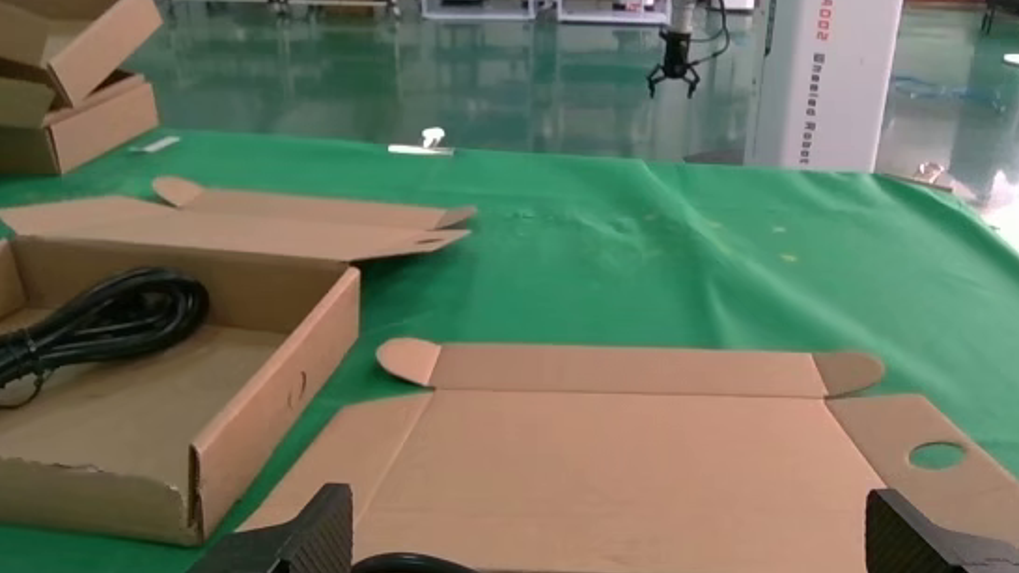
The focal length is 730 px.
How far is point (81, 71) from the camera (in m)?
0.72
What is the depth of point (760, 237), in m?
0.62
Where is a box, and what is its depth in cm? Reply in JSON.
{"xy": [659, 491], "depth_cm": 31.8}
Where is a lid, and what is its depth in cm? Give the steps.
Position in the image: (215, 230)
Edge pixels: (48, 203), (459, 237)
Apparent span = sqrt((459 - 48)**2 + (237 - 203)**2) = 412 px
Actual span ~ 32.2 cm
Depth = focal length * actual span / apparent span = 730 * 32.2 / 412 = 57.1 cm
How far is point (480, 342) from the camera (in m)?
0.47
